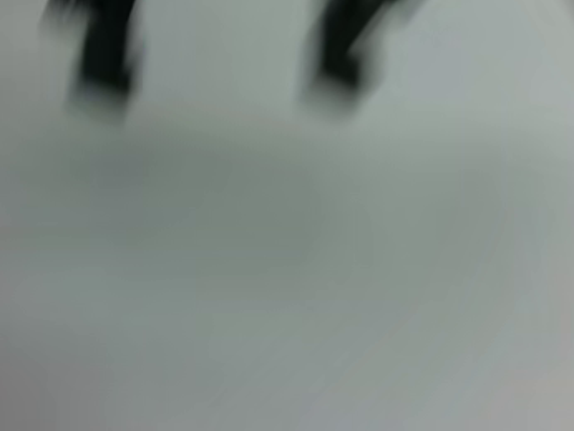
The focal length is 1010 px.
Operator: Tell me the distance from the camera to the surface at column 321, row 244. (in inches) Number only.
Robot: 14.2
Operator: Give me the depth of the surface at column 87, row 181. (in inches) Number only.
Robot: 14.5
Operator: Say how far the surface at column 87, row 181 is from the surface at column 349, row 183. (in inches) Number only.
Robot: 3.8
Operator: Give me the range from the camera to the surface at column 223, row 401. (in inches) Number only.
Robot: 13.0
